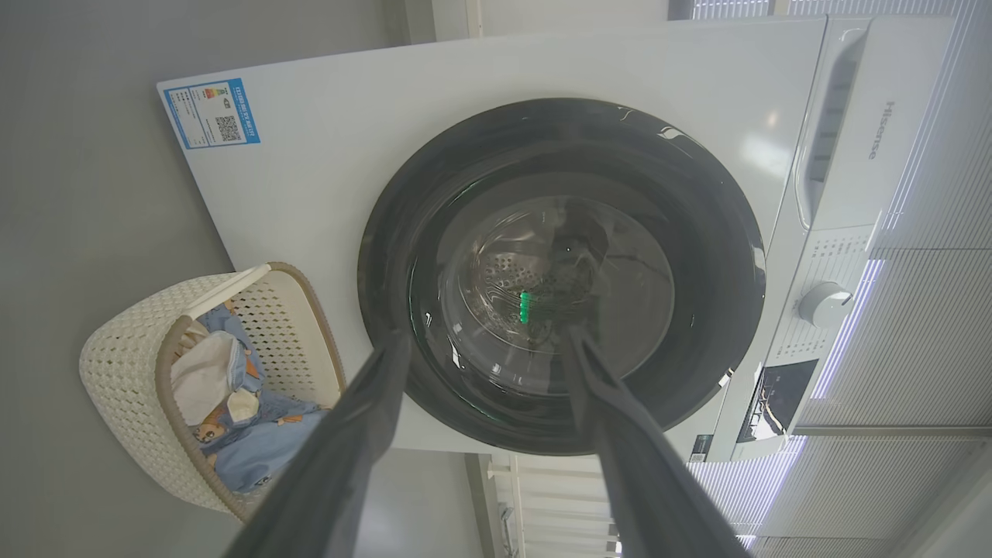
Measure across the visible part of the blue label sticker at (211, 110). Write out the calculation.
Real size ≈ 7.0 cm
Edges: (207, 82), (216, 145)
Apparent size = √((216 - 207)² + (145 - 82)²) = 64 px
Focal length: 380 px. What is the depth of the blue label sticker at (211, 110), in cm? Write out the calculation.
Distance from the camera = focal length · real size / apparent size = 380 · 7.0 / 64 = 41.6 cm
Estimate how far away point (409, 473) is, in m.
1.269
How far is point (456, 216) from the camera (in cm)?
45.8
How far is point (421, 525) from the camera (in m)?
1.348
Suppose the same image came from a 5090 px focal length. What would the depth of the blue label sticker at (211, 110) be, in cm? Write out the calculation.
Distance from the camera = focal length · real size / apparent size = 5090 · 7.0 / 64 = 556.7 cm
